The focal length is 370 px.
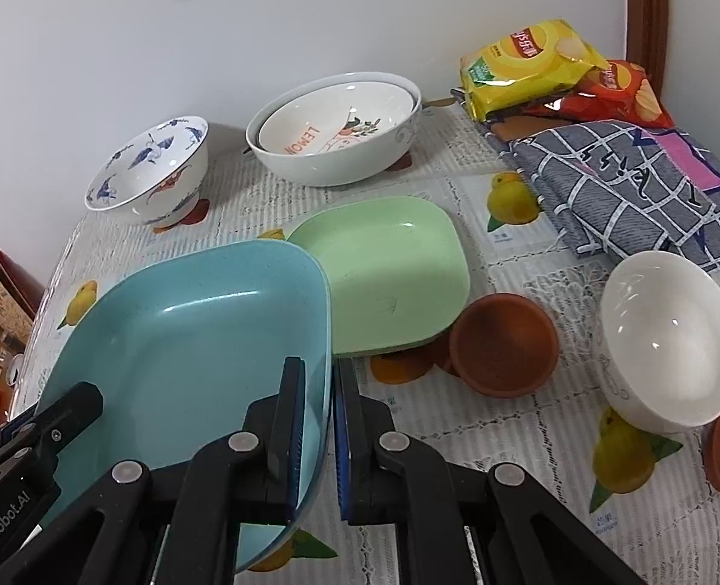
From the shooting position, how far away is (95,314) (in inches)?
6.38

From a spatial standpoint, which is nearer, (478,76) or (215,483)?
(215,483)

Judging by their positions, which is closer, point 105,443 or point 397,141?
point 105,443

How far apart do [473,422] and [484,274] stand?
4.70 inches

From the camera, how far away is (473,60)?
1.249ft

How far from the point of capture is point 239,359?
157 millimetres

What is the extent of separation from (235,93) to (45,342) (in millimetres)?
411

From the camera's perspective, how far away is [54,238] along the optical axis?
21.06 inches

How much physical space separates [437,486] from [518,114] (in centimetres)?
45.4

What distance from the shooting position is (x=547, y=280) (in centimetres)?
27.5

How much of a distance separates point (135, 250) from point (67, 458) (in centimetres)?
34.0

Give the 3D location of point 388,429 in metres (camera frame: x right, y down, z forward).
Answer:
(0.008, 0.035, 0.091)

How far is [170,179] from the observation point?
337mm

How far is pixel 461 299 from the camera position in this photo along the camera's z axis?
0.259 meters

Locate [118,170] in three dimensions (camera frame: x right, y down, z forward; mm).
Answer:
(-325, -165, 412)

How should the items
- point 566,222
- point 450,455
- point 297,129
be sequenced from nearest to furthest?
point 450,455 → point 566,222 → point 297,129

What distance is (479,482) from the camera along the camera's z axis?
0.073 m

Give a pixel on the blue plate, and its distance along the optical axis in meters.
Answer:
(194,341), 0.168 meters
